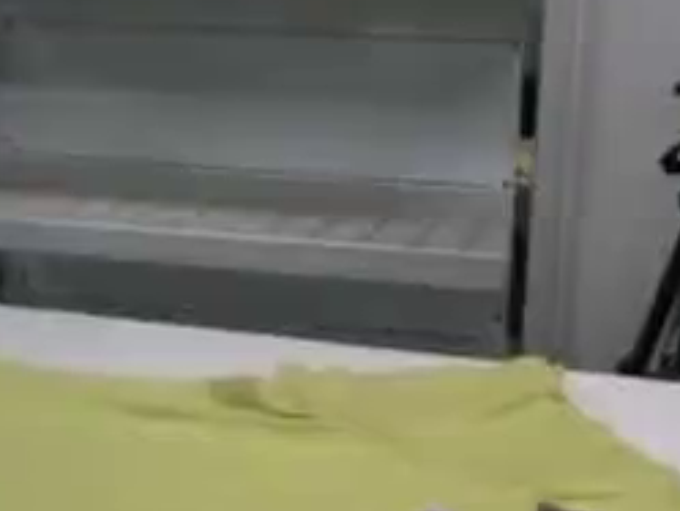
The spot at x=364, y=471 appears at a camera distance of 38 cm.
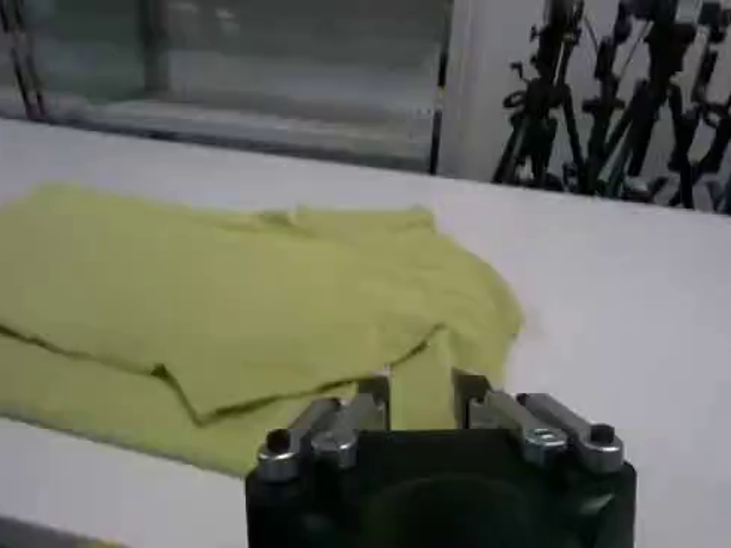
The spot at x=320, y=24 appears at a camera distance of 144 cm.
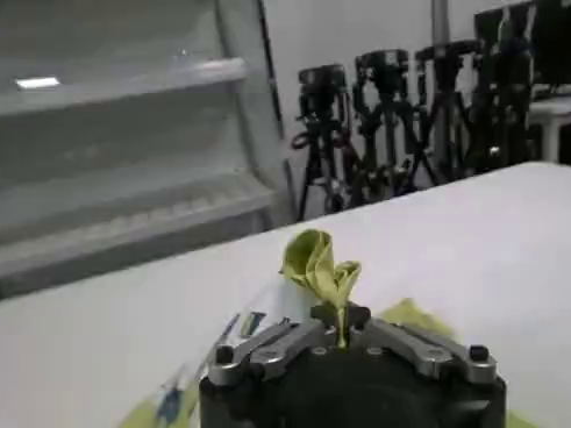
The spot at x=370, y=175 appears at a camera distance of 136 cm.
